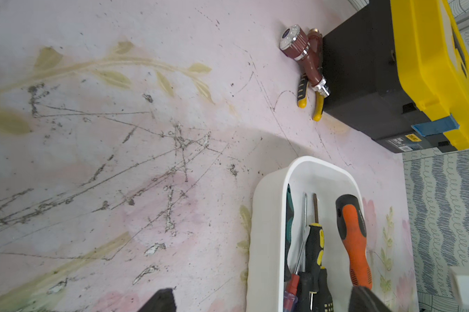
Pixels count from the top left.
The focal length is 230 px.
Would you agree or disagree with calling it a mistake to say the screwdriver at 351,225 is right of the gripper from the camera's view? disagree
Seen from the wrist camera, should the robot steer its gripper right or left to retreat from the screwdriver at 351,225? left
